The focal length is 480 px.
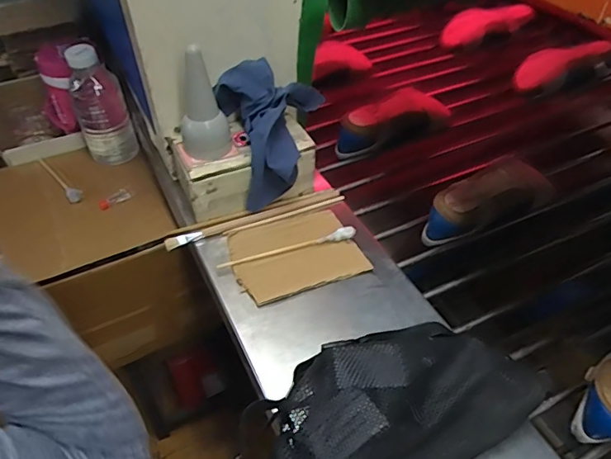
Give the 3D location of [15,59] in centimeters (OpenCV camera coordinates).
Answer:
(-69.4, -40.6, 114.2)

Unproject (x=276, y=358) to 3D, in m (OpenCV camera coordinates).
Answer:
(-0.034, 0.151, 0.559)

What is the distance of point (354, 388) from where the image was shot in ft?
1.464

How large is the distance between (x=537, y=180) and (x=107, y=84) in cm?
76.1

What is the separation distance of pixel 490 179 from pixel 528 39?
0.807 meters

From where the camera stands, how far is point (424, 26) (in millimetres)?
1365

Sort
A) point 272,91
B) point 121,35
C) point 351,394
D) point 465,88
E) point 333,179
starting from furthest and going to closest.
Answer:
point 465,88
point 121,35
point 333,179
point 272,91
point 351,394

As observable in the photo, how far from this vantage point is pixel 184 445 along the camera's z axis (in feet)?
4.173

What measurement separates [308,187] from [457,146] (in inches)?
15.08

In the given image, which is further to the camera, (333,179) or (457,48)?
(457,48)

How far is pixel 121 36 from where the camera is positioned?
1074 millimetres

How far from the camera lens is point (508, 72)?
1.251 metres

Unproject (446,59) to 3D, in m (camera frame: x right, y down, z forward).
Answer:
(0.381, -0.461, 1.291)

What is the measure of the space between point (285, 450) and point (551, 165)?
826mm

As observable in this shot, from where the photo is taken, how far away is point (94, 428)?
0.348m

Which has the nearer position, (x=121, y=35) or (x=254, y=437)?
(x=254, y=437)

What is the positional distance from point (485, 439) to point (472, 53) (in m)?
1.103

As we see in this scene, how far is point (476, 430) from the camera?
0.459 meters

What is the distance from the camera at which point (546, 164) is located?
97.2 centimetres

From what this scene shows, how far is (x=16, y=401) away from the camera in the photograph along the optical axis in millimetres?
320

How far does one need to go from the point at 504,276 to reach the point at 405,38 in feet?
2.456

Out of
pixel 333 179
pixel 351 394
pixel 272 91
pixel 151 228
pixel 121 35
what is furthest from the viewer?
pixel 121 35

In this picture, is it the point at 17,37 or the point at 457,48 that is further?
the point at 457,48
